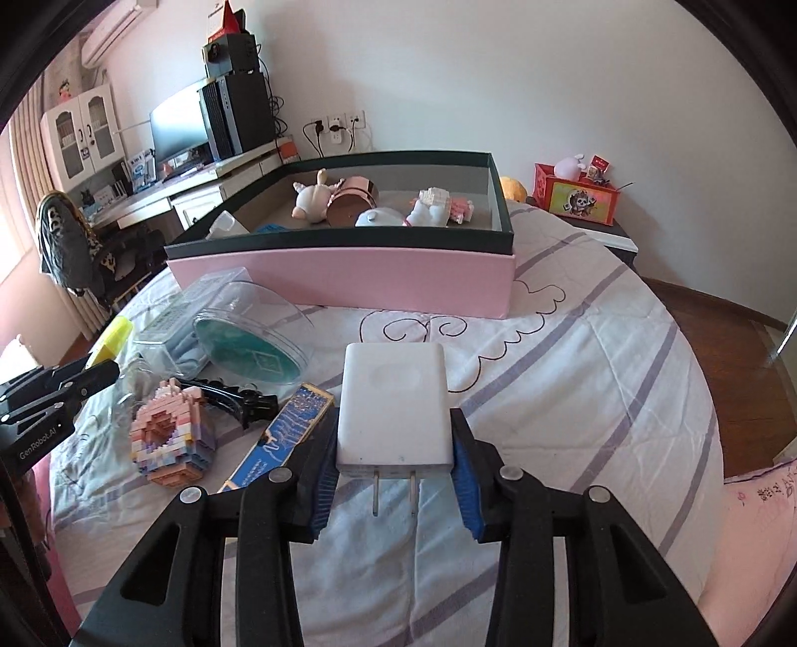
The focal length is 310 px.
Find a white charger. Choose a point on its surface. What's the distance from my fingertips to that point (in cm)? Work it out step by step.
Where the fingertips would meet: at (395, 425), depth ≈ 12.9 cm
White charger: at (394, 423), depth ≈ 9.9 cm
Forward = object depth - fingertip depth = 9.9 - 12.9 = -3.0 cm
Right of the fingertips ≈ -0.1 cm
Down from the fingertips ≈ -0.9 cm
Straight-line distance = √(forward² + right² + down²) = √((-3.0)² + (-0.1)² + (-0.9)²) = 3.1 cm
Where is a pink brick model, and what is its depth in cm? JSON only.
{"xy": [173, 441], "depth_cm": 11.8}
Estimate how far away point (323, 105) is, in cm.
103.4
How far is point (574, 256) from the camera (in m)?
0.228
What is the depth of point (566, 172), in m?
0.903
